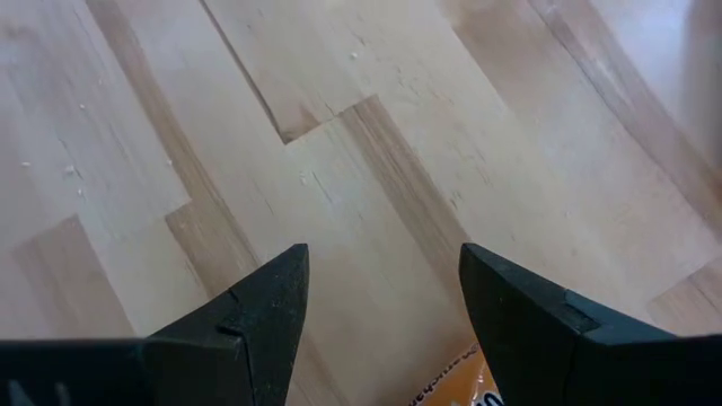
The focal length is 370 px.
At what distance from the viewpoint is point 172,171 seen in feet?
0.49

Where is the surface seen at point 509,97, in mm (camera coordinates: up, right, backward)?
(44, 63, -153)

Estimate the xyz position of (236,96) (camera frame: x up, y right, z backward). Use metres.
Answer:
(0.045, -0.051, -0.154)

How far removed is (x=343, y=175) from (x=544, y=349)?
0.10m

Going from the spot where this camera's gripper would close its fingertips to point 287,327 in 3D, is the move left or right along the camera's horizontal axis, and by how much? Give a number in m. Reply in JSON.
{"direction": "left", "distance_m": 0.026}

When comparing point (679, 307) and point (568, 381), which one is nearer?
point (568, 381)

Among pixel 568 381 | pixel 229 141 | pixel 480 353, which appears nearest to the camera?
pixel 568 381

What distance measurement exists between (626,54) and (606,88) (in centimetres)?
1.8

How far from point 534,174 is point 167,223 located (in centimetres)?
14.9

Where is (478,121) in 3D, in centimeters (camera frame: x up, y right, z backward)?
(3.4, 5.0, -15.1)

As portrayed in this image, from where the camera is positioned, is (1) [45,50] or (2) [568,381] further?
(1) [45,50]

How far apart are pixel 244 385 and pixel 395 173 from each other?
0.11m

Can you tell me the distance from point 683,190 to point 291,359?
0.16m

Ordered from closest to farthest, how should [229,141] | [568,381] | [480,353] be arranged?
[568,381], [480,353], [229,141]

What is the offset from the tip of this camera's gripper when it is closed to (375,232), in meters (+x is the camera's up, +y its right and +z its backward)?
(0.007, -0.004, -0.036)

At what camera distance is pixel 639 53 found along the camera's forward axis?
15.5 centimetres

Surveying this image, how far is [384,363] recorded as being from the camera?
138 millimetres

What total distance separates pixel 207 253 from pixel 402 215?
0.08 meters

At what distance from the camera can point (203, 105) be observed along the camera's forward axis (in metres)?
0.15

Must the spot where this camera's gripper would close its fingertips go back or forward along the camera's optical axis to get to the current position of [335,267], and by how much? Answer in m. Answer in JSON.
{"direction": "forward", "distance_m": 0.034}

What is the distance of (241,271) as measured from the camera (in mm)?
143

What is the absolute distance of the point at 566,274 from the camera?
14.2cm

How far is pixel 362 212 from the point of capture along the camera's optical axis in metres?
0.15

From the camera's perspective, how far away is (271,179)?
0.15 metres

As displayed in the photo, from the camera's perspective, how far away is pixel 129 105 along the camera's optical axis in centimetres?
15.4

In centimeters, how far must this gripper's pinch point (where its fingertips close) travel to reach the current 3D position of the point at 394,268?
3.5
